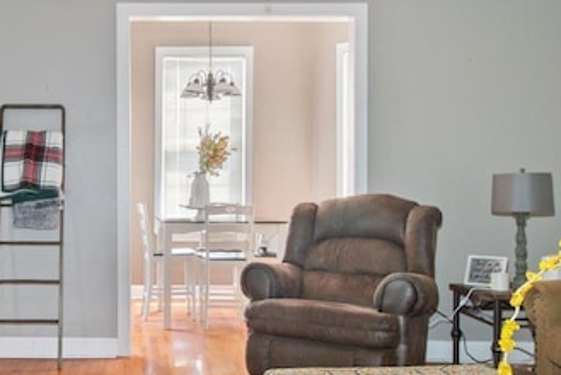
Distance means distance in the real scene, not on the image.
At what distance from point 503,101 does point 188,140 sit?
3.25m

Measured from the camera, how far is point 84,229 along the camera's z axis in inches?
192

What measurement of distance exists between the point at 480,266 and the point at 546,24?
5.71ft

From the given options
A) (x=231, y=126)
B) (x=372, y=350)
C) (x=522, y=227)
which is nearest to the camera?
(x=372, y=350)

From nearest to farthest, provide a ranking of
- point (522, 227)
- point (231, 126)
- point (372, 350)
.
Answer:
point (372, 350) < point (522, 227) < point (231, 126)

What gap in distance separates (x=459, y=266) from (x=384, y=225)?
0.84 m

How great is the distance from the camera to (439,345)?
509 cm

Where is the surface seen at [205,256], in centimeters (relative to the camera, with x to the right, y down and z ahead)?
(-62, 57, 594)

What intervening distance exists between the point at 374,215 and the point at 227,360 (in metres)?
1.39

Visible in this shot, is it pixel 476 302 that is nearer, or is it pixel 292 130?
pixel 476 302

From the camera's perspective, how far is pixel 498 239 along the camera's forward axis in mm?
5180

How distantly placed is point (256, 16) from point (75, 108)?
1399 mm

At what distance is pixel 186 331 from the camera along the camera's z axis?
5.84 m

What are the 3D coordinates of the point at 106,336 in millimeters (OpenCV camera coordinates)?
(-1187, 1020, 4873)

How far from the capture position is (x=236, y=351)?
5.16 m

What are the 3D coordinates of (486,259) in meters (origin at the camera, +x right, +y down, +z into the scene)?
(1.32, 0.47, 4.90)

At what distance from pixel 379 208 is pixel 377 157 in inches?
22.9

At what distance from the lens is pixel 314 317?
404 cm

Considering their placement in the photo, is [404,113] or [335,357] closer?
[335,357]

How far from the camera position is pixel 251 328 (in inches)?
167

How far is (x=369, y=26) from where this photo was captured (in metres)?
5.12

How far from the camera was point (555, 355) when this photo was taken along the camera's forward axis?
3.67 meters

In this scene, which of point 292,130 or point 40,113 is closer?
point 40,113
